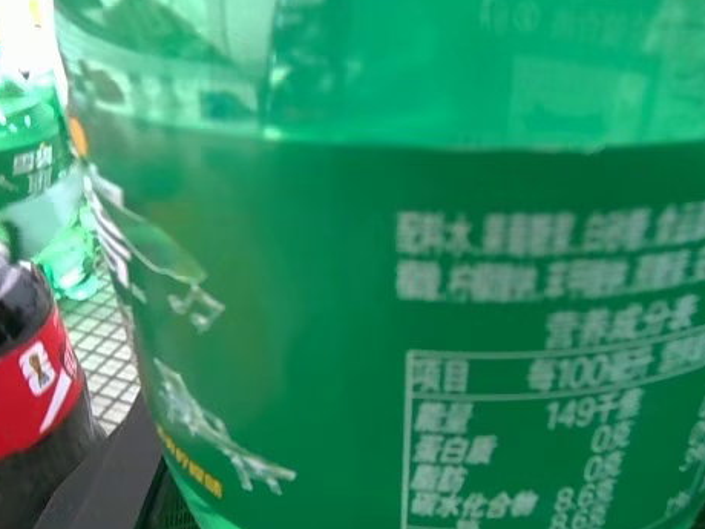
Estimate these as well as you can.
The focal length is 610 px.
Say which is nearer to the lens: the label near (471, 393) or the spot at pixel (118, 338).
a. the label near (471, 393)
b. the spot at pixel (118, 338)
a.
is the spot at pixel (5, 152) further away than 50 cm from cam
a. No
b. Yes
a.
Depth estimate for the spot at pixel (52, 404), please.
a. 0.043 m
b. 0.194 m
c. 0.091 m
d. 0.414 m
b.
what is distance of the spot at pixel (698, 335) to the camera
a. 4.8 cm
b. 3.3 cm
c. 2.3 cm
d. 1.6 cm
a.
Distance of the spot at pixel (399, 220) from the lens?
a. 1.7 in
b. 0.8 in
a.
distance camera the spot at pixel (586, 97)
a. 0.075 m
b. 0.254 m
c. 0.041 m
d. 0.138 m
c.
